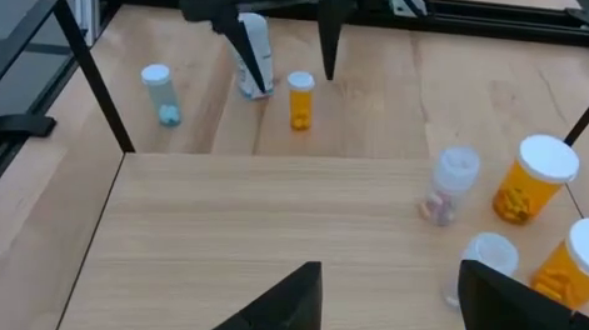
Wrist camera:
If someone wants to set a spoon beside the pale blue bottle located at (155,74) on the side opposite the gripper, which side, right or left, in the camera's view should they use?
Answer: left
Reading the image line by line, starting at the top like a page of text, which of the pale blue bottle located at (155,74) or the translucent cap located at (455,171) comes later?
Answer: the translucent cap
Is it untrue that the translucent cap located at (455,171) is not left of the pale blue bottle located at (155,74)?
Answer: no
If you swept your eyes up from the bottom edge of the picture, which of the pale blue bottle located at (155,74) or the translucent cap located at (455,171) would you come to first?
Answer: the translucent cap
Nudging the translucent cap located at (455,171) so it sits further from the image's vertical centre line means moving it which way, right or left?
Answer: right
